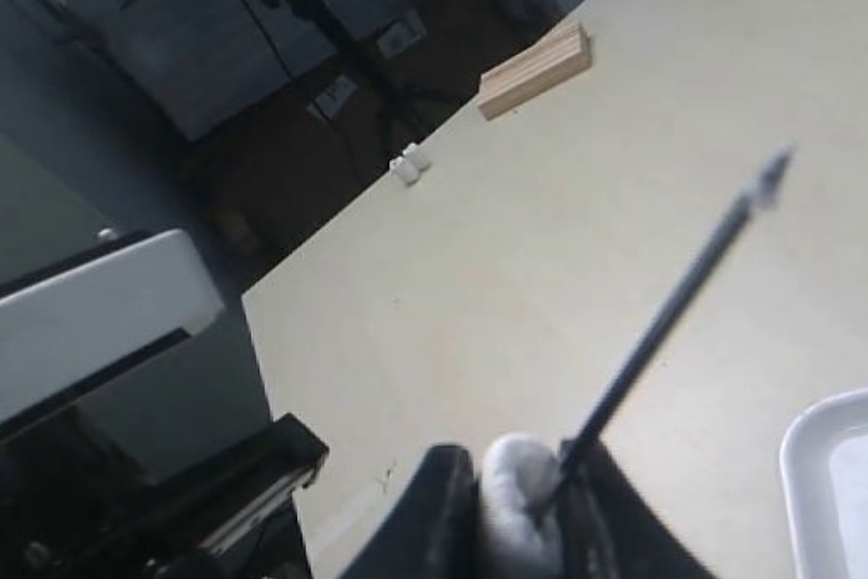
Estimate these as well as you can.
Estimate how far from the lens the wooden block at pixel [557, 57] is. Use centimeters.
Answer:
75.6
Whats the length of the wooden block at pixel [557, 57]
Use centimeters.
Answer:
11.3
